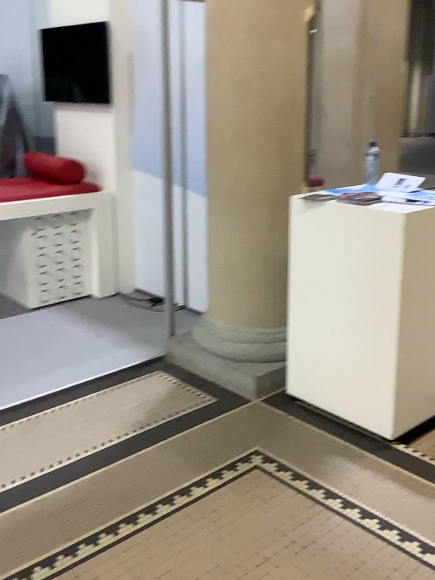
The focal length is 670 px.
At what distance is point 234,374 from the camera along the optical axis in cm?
338

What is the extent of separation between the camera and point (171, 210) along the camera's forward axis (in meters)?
4.44

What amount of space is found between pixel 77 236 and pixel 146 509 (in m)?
2.60

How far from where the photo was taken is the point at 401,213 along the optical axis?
8.61 ft

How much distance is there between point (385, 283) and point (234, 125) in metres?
1.06

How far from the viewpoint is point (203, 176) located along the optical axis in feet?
12.5

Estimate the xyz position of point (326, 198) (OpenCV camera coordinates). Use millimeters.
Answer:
(481, -407, 2929)

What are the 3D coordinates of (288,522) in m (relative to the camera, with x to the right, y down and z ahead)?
(0.24, 0.80, 2.37)

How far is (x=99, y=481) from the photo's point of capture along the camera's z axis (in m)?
2.62

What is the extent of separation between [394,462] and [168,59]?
9.22ft

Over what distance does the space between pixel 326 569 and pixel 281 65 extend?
7.02 feet

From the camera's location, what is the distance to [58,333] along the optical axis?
4.09 meters

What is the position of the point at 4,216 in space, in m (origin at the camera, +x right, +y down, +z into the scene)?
(-1.33, -0.46, 4.18)

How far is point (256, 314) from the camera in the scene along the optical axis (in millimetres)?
3437

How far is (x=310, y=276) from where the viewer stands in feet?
9.94

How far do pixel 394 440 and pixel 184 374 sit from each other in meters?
1.19

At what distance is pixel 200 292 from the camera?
4312mm

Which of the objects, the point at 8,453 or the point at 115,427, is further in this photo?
the point at 115,427

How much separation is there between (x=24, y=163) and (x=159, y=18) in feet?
4.62
